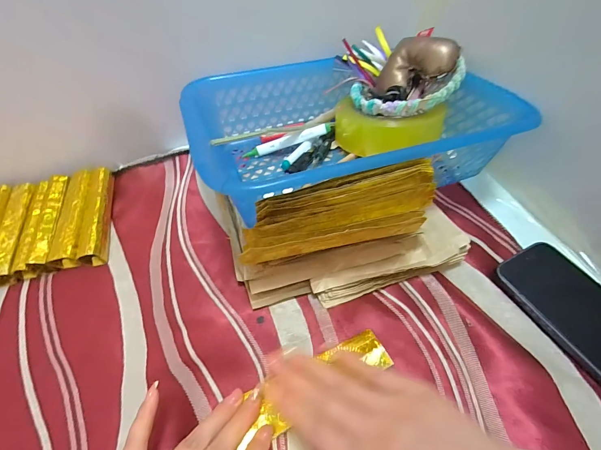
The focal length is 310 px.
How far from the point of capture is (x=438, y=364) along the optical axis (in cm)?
24.6

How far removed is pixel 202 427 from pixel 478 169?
0.353 m

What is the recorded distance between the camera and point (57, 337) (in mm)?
277

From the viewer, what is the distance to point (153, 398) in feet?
0.695

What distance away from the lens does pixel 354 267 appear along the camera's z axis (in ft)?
0.933

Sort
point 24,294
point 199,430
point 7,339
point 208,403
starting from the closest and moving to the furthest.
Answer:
point 199,430
point 208,403
point 7,339
point 24,294

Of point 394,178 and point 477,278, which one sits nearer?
point 394,178

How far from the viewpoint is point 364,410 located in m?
0.193

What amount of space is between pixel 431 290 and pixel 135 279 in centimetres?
28.8

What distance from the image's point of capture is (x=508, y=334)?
0.255m

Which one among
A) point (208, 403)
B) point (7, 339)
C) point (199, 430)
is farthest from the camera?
point (7, 339)

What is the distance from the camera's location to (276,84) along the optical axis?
393mm

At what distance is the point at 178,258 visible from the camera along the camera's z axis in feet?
1.037

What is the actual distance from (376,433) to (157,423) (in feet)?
0.541

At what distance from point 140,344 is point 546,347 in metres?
0.342

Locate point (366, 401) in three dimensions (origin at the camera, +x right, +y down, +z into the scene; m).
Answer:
(0.042, 0.113, 0.195)

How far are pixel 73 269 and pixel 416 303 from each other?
34.5 cm

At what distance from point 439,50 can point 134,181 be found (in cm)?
39.6

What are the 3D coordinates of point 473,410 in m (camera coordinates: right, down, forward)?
(0.129, 0.138, 0.227)

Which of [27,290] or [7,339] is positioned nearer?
[7,339]

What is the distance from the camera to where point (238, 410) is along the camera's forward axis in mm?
223

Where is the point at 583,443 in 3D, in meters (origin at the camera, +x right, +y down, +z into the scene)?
(0.195, 0.151, 0.211)

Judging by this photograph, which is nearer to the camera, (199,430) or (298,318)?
(199,430)
